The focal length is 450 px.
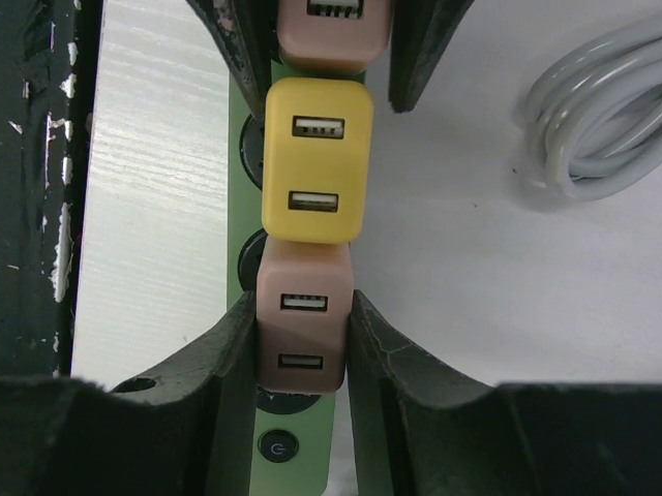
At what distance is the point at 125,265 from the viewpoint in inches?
7.66

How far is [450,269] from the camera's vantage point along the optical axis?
0.653ft

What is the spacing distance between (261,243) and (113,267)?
0.082m

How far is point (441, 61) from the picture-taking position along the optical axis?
0.173 metres

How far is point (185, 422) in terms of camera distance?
48 millimetres

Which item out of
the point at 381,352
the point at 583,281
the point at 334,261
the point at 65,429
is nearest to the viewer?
the point at 65,429

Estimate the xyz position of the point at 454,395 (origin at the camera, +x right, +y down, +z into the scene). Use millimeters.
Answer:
(19, 23, 69)

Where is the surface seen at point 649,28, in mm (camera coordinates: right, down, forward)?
(99, -69, 145)

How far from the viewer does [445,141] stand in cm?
18.2

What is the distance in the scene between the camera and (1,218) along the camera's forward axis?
7.29 inches

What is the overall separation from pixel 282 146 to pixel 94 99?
0.112 metres

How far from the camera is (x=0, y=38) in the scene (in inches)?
6.47

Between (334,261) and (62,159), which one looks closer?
(334,261)

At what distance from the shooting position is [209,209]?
188 mm

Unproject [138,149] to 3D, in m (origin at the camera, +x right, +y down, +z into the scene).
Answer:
(-0.080, -0.041, 0.180)

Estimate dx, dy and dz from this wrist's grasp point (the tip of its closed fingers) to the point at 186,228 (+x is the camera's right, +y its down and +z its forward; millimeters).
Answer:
(-53, -26, 41)

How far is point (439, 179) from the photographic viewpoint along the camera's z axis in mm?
187

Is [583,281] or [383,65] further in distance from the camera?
[583,281]

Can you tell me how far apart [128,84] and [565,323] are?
0.704 ft

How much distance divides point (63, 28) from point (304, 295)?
143mm

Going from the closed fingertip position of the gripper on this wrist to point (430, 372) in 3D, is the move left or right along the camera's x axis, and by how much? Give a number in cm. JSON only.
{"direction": "right", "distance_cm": 2.8}

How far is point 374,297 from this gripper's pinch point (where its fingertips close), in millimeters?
60

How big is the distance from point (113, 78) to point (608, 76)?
0.176 meters

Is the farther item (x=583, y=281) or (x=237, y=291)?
(x=583, y=281)

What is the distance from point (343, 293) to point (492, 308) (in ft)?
0.367

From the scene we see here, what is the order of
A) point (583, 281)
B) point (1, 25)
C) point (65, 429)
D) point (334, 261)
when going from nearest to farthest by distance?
point (65, 429)
point (334, 261)
point (1, 25)
point (583, 281)

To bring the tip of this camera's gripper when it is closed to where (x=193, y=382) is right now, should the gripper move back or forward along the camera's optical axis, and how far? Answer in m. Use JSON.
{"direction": "back", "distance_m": 0.075}
